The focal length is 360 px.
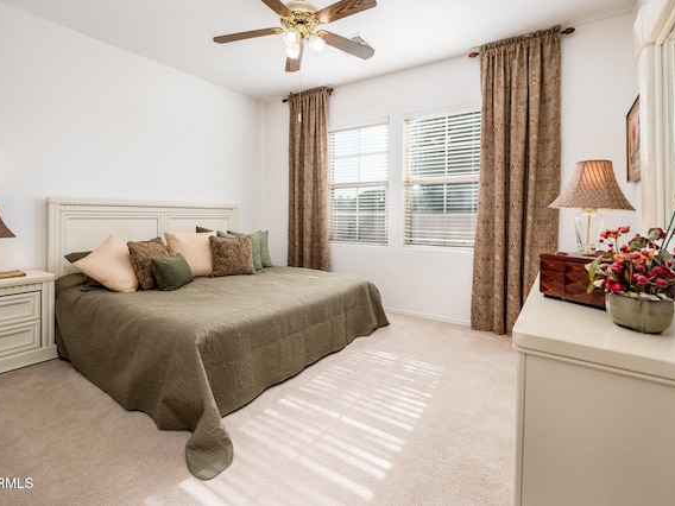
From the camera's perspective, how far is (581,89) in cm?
307

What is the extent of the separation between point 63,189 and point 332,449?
3081mm

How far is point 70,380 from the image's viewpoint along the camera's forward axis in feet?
7.83

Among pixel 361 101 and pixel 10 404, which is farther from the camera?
pixel 361 101

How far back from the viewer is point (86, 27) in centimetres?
297

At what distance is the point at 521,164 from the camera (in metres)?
3.21

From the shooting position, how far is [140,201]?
3537 millimetres

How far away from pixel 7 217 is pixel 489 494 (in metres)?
3.64

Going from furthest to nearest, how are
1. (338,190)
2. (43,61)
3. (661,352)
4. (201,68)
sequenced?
(338,190) → (201,68) → (43,61) → (661,352)

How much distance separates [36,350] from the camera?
8.65ft

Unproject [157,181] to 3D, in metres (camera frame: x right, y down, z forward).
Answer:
(-1.91, -0.76, 3.73)

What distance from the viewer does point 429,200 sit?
3.89m

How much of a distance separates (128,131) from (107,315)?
2073 mm

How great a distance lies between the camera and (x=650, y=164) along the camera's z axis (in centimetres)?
165

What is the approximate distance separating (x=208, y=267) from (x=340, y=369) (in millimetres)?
1643

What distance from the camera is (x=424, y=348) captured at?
3051 mm

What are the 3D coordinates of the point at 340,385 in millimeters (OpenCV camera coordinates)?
(19, 887, 2386)

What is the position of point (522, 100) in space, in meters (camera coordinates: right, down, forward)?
(1.64, -1.36, 3.21)

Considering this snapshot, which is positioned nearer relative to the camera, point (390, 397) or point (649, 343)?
point (649, 343)

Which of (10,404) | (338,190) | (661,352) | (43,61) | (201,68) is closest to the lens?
(661,352)

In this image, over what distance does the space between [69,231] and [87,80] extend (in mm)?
1368

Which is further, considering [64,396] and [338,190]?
[338,190]

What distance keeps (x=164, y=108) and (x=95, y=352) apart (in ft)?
8.68
